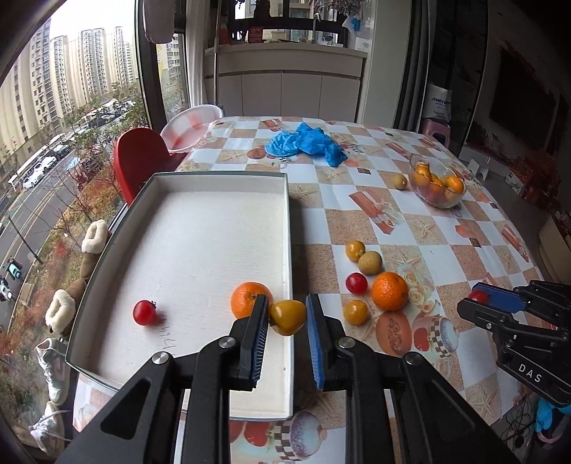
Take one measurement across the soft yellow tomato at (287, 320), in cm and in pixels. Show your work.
Physical size ≈ 1.9 cm
Edge pixels: (287, 299), (287, 336)
Size in pixels = 336 - 299 = 37 px
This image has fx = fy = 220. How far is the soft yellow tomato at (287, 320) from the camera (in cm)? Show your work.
Depth = focal length · physical size / size in pixels = 220 · 1.9 / 37 = 11.3 cm
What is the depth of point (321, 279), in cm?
22.6
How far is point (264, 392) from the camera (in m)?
0.147
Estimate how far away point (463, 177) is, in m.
0.417
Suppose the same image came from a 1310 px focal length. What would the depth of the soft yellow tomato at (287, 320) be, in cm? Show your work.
Depth = focal length · physical size / size in pixels = 1310 · 1.9 / 37 = 67.3 cm
